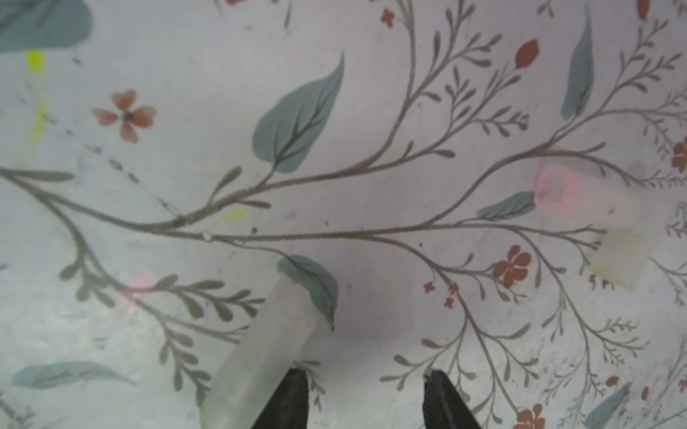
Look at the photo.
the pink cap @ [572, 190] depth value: 10.5 centimetres.
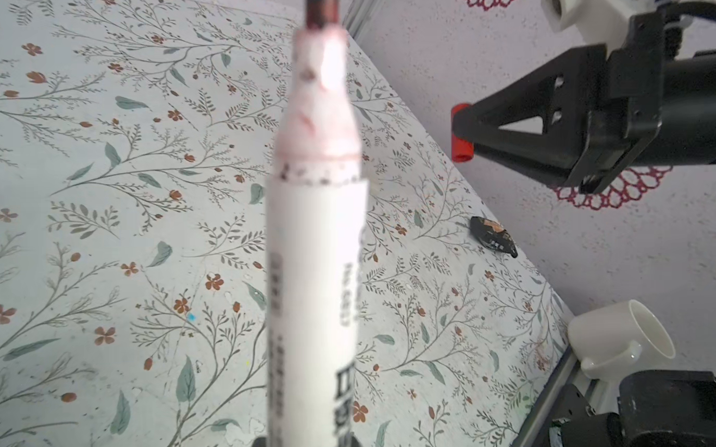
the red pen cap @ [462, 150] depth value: 27.6 centimetres.
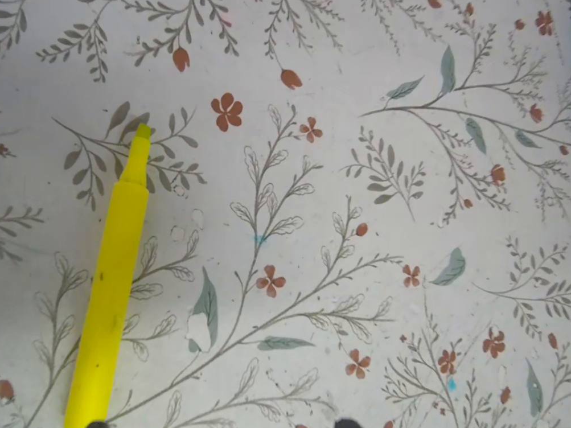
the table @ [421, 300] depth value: 22.3 centimetres.
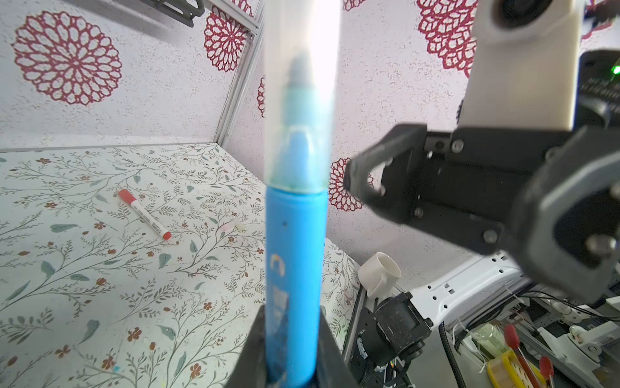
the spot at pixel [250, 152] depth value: 88.1 centimetres.
